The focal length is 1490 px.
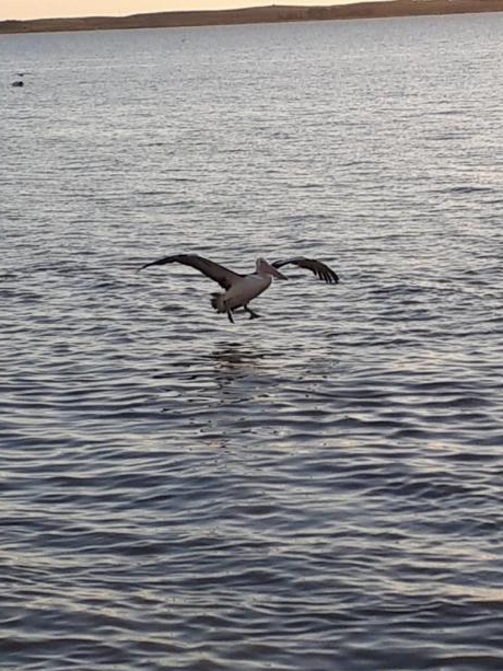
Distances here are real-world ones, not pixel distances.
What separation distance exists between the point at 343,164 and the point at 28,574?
42.1m

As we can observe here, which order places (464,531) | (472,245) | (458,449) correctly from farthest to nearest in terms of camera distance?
(472,245)
(458,449)
(464,531)

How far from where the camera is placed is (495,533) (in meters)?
15.8

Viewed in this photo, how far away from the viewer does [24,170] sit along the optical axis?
57274 millimetres

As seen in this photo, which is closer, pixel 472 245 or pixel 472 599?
pixel 472 599

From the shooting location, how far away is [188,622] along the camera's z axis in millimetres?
13724

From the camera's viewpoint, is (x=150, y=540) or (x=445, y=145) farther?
(x=445, y=145)

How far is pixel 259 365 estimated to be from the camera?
24.2 m

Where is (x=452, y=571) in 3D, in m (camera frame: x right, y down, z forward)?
(1.99, 2.34, 14.80)

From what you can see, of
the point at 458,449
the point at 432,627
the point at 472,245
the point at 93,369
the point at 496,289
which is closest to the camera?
the point at 432,627

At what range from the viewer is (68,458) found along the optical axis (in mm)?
19102

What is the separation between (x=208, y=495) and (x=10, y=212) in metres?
28.2

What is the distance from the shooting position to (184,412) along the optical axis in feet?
70.3

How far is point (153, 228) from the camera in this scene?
40136mm

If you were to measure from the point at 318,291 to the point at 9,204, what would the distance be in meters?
18.8

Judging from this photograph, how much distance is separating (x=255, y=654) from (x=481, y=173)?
3985cm

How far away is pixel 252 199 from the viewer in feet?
151

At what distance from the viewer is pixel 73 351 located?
25.3 m

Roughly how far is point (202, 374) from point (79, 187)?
27932 mm

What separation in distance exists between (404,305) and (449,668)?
1597 centimetres

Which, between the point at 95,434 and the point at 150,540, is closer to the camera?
the point at 150,540

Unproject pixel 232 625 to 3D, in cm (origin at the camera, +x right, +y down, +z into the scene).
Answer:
(-17, 265, 1363)

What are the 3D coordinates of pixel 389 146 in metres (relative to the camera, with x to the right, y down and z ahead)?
(5.79, -7.92, 62.75)
